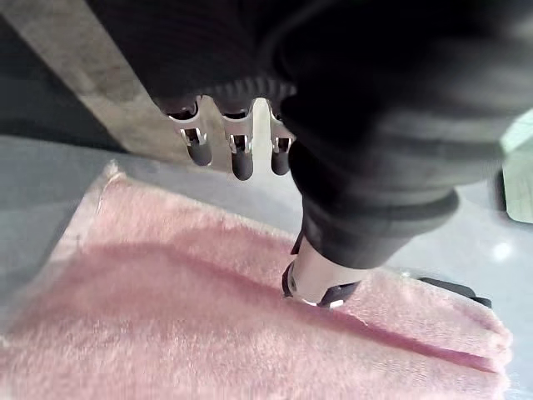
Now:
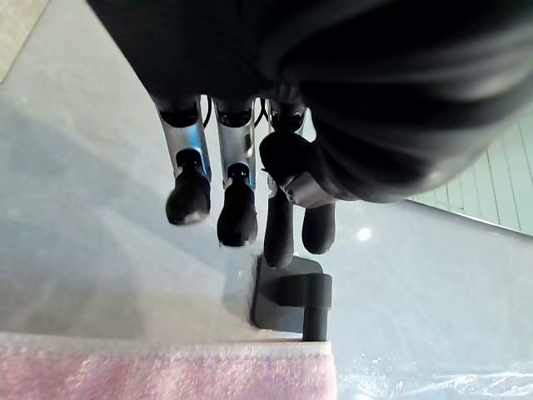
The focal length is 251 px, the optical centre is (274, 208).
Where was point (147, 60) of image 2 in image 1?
on the gripper
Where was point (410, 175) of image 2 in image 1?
on the gripper
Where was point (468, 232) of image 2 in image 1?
out of view
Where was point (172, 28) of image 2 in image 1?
on the gripper
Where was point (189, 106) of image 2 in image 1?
on the gripper
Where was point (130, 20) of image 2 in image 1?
on the gripper
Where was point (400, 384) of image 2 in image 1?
out of view
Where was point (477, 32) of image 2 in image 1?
on the gripper
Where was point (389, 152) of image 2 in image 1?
on the gripper
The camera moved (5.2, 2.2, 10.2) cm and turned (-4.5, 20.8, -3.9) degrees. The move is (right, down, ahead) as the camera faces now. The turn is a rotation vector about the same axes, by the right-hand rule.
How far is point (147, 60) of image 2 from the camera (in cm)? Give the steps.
Match in image 1: it moves with the camera, so can't triangulate
Estimated depth ≈ 6.8 cm
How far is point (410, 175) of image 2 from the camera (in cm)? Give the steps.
Match in image 1: it moves with the camera, so can't triangulate
Estimated depth ≈ 5.8 cm
